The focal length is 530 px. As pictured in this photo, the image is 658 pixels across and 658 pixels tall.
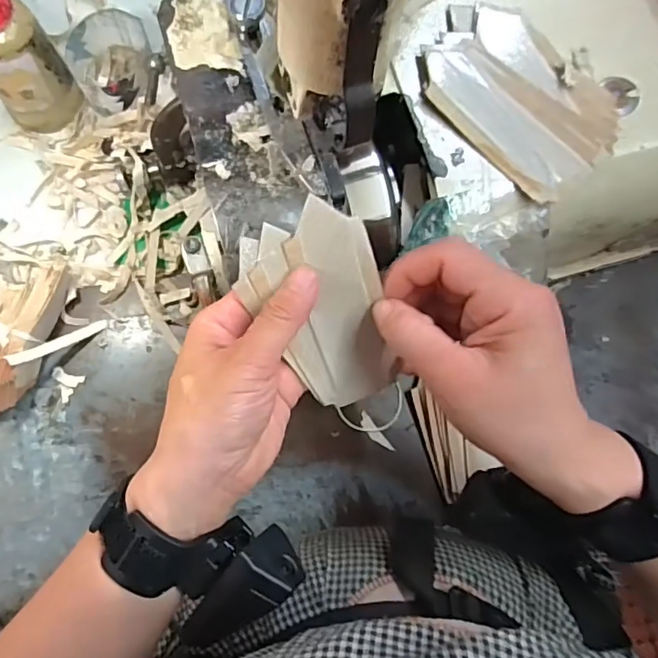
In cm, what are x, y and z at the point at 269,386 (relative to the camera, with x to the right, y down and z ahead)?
(-2.9, 2.6, 23.7)

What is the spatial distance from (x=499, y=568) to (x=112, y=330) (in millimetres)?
319

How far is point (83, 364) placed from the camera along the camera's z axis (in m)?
0.406

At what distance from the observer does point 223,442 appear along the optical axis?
227 millimetres

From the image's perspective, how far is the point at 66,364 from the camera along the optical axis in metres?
0.403

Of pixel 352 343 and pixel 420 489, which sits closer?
pixel 352 343

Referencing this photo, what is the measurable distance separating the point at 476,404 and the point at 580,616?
15.0cm

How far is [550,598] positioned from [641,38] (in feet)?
1.042

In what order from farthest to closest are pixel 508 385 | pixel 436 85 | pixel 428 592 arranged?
1. pixel 436 85
2. pixel 428 592
3. pixel 508 385

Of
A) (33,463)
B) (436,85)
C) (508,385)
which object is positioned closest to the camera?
(508,385)

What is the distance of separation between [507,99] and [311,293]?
0.557ft

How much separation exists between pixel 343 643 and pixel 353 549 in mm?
105

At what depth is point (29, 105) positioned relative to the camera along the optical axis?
397 millimetres

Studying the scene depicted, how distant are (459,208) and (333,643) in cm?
23.7

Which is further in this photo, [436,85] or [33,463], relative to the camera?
[33,463]

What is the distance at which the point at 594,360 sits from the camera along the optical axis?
0.452 metres

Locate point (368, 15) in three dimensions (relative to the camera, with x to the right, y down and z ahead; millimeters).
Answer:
(11, -105, 186)

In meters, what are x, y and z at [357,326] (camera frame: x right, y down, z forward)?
(0.012, -0.001, 0.278)

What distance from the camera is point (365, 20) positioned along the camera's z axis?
189 mm

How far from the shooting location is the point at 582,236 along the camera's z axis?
37.1 centimetres

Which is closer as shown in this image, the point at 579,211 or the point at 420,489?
the point at 579,211

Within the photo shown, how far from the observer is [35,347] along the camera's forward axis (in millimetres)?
370

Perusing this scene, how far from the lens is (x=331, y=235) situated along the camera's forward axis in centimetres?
25.1
